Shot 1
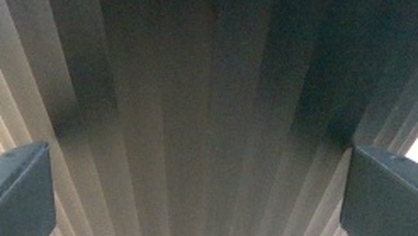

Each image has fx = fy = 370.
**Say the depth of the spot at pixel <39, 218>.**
8.7 centimeters

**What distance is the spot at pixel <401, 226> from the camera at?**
8.3 centimeters

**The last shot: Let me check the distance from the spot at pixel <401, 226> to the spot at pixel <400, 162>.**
1.6 centimeters

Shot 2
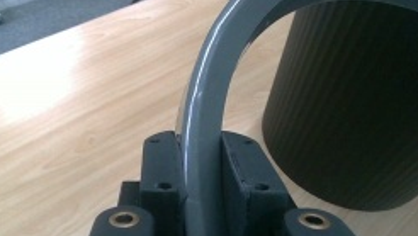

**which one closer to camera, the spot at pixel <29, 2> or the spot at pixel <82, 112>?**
the spot at pixel <82, 112>

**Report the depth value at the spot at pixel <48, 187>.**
36.2 centimeters

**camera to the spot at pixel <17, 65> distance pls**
47.7 centimeters

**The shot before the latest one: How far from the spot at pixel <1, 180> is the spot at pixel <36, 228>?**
1.9 centimeters

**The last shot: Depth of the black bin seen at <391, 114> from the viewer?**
30.1 centimeters

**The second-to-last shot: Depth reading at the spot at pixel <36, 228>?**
8.5 centimeters

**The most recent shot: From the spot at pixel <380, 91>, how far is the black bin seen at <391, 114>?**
2.4 centimeters

